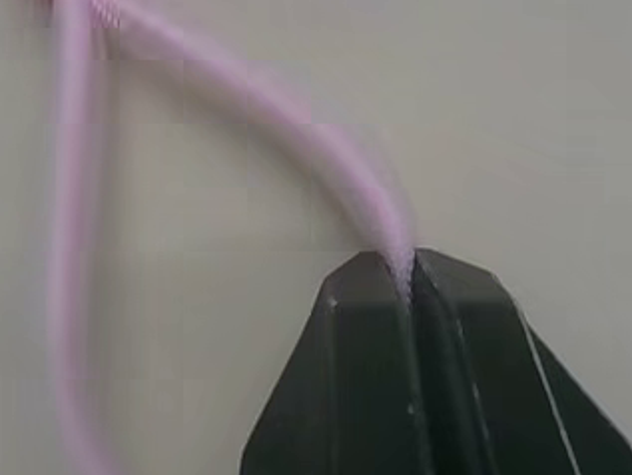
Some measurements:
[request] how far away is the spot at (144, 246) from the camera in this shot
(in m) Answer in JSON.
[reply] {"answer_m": 0.107}
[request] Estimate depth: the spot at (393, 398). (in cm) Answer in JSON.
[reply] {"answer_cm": 6.5}
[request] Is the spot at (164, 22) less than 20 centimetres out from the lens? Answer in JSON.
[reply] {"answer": true}
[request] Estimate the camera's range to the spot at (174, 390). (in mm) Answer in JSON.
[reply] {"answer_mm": 98}
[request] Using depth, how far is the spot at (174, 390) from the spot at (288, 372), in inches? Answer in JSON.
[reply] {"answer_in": 1.2}
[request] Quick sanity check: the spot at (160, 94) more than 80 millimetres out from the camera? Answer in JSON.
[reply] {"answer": true}
